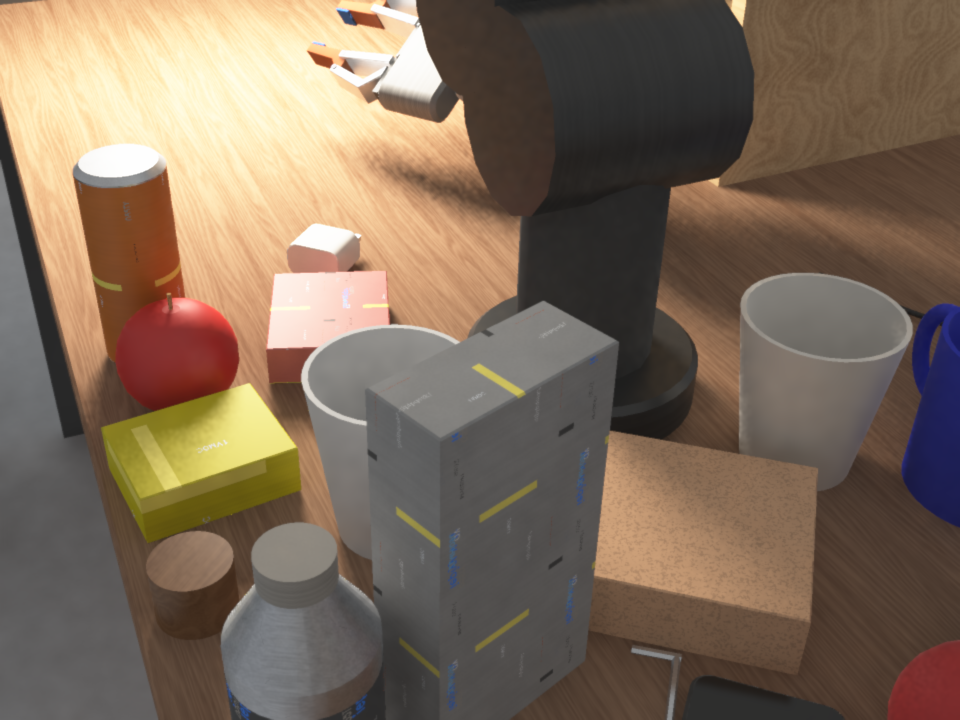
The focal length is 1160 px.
The camera is separated from the charger at column 323, row 250 by 813mm.
The camera is separated from the box at column 201, row 461 by 612mm.
The camera is separated from the point at column 526, row 285 by 663mm.
The camera is separated from the cup at column 813, row 389 by 599mm.
The camera is separated from the point at column 324, row 661 by 409mm.
The camera is separated from the point at column 826, row 103 by 977mm.
The point at column 280, row 561 is at a depth of 404mm.
